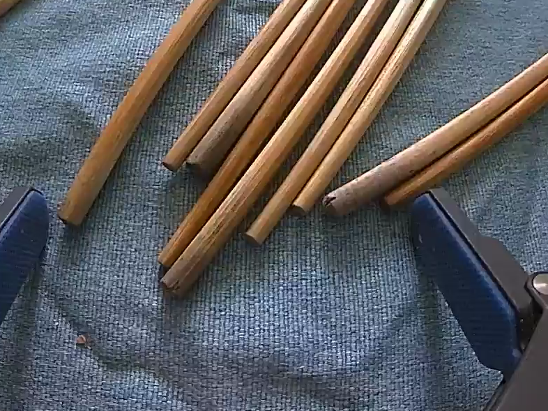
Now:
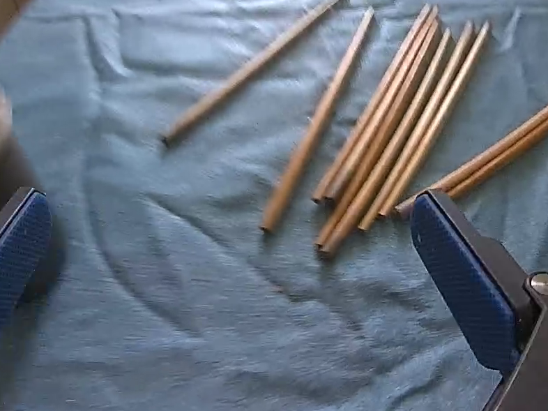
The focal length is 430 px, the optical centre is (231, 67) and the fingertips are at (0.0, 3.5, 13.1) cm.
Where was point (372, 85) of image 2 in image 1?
out of view
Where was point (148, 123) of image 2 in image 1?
out of view
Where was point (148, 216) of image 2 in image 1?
out of view
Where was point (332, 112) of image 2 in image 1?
out of view
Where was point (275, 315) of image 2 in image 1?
[76, 387]
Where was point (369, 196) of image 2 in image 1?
[277, 164]
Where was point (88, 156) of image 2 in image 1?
out of view
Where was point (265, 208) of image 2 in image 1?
[75, 172]
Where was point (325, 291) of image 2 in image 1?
[167, 359]
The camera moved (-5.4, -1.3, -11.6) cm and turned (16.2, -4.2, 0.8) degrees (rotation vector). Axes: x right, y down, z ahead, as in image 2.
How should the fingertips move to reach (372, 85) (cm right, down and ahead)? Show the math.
Same point in image 1: out of view, so can't triangulate
Depth ~ 29.5 cm
Right of the camera ~ 10.1 cm
Down from the camera ~ 1.3 cm
Offset = (right, down, depth) - fingertips = (10.1, 1.3, 29.5) - (0.0, 3.5, 13.1) = (10.1, -2.2, 16.4) cm
Would closing now pinch that exact spot? no
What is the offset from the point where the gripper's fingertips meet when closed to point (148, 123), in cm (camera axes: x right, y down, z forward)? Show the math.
Same point in image 1: out of view, so can't triangulate
Depth ~ 27.9 cm
Right of the camera = (x - centre x) * depth / focal length = (148 - 231) * 27.9 / 430 = -5.4 cm
Down from the camera = (y - centre y) * depth / focal length = (123 - 67) * 27.9 / 430 = 3.6 cm
Offset = (right, down, depth) - fingertips = (-5.4, 3.6, 27.9) - (0.0, 3.5, 13.1) = (-5.4, 0.1, 14.8) cm
Would closing now pinch that exact spot? no
